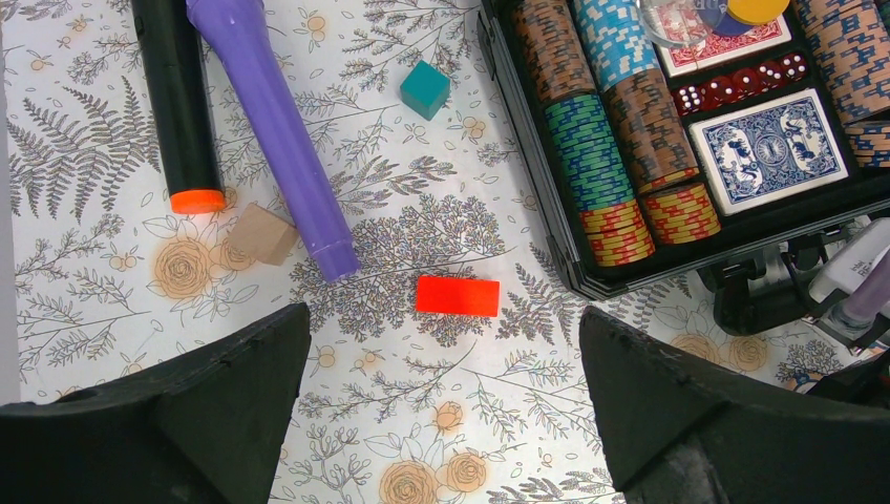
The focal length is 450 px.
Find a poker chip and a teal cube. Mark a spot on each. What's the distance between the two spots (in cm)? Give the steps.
Poker chip: pixel (557, 55), depth ≈ 28.9 cm
Teal cube: pixel (424, 86), depth ≈ 30.5 cm
Offset in the image plane ≈ 8.8 cm
Depth offset = 30.5 − 28.9 = 1.6 cm
Total distance = √(offset in the image plane² + depth offset²) = √(8.8² + 1.6²) = 8.9 cm
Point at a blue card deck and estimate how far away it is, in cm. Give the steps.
Position in the image: (767, 147)
Edges: (754, 107), (783, 197)
Apparent span = √((783 − 754)² + (197 − 107)²) = 95 px
Physical span ≈ 6.4 cm
Distance from the camera = focal length × physical span ÷ apparent span = 450 × 6.4 ÷ 95 = 30.3 cm
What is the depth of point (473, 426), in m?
0.31
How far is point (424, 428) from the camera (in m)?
0.31
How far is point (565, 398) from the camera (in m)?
0.31
